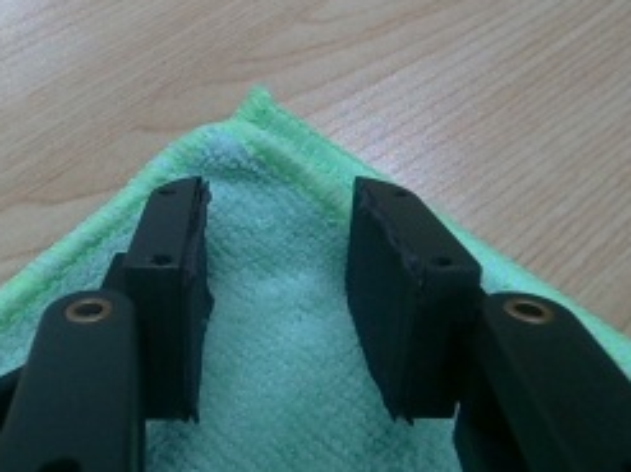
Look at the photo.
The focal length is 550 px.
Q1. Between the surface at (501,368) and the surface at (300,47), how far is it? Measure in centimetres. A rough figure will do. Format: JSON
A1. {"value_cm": 10}

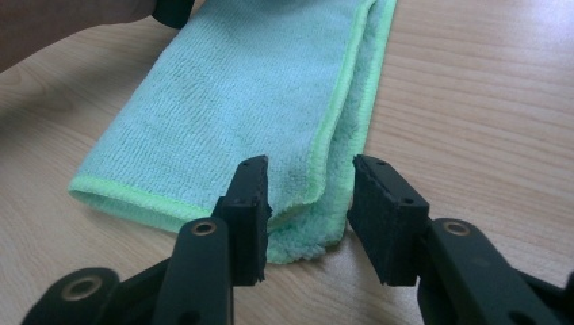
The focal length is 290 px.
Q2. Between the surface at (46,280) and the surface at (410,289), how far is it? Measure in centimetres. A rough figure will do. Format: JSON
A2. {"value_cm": 15}

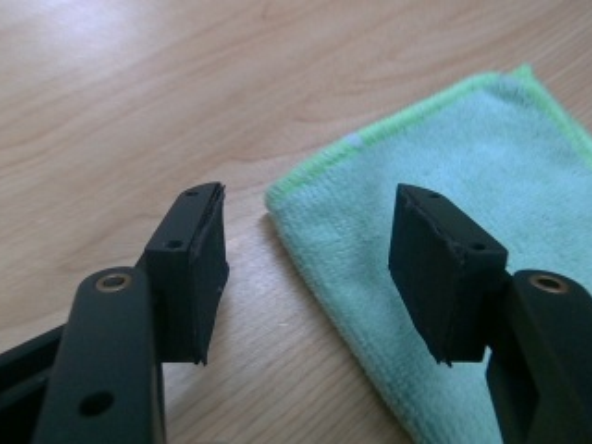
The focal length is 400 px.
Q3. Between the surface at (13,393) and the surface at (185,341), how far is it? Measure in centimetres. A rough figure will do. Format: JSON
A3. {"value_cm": 3}

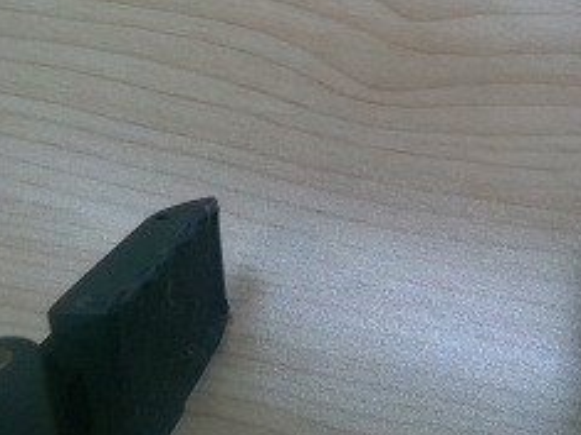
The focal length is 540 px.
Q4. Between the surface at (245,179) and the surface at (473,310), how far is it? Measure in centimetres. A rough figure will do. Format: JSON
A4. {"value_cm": 6}

